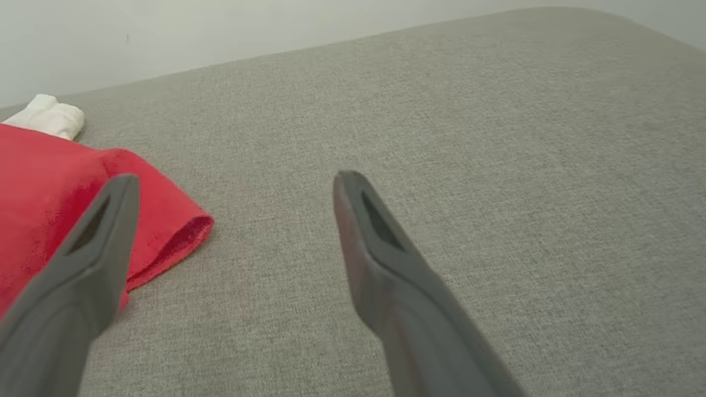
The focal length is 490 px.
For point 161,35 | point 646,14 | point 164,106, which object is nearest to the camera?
point 164,106

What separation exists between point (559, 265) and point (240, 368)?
0.452 feet

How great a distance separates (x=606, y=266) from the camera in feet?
0.73

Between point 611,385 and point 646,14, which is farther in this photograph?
point 646,14

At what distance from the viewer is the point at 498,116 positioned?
31.2 cm

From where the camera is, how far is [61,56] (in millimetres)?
553

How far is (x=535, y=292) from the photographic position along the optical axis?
21.2cm

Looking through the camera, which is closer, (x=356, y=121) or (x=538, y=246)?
(x=538, y=246)

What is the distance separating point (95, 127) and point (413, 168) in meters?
0.24

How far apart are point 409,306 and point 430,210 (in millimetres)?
169

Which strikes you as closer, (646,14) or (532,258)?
(532,258)

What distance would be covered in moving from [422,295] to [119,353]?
158mm

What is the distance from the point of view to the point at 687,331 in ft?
0.66

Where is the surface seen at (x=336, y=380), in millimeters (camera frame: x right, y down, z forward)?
(-6, 67, 183)

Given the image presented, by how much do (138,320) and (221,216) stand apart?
0.07 metres

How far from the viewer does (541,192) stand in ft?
0.84

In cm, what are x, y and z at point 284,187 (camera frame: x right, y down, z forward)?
(-3.6, -0.6, 26.2)

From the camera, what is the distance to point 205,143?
0.30 m

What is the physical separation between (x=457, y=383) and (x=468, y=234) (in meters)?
0.17

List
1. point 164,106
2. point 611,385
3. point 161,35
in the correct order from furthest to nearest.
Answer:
point 161,35
point 164,106
point 611,385

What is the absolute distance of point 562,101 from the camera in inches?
12.84

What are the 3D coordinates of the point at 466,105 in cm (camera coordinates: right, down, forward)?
(7.1, -6.0, 32.5)

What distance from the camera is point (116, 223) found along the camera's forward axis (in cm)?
9.0
